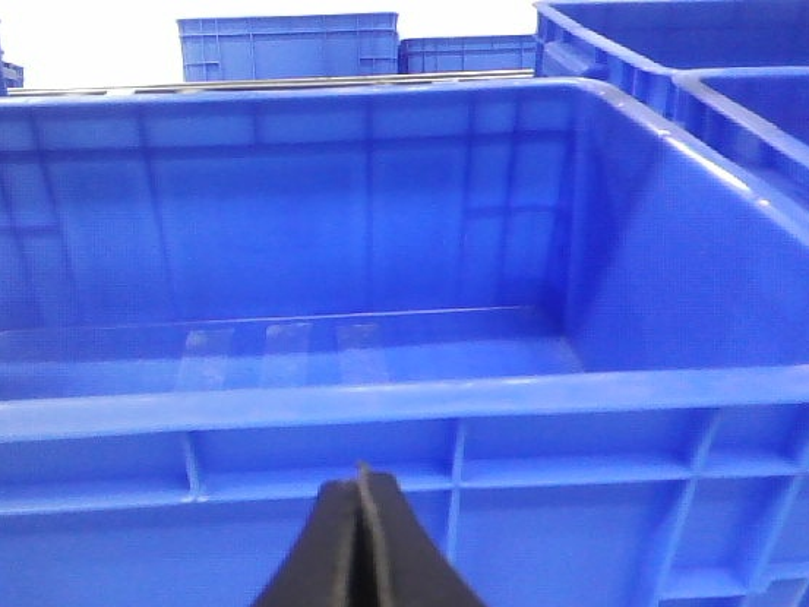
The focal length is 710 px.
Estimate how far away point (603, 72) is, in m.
0.522
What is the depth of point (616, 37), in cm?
70.2
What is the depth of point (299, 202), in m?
0.457
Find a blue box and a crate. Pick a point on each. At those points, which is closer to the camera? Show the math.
Blue box: pixel (166, 307), depth ≈ 49.0 cm
Crate: pixel (309, 44), depth ≈ 121.8 cm
Comparison: 49.0 < 121.8
Closer to the camera: blue box
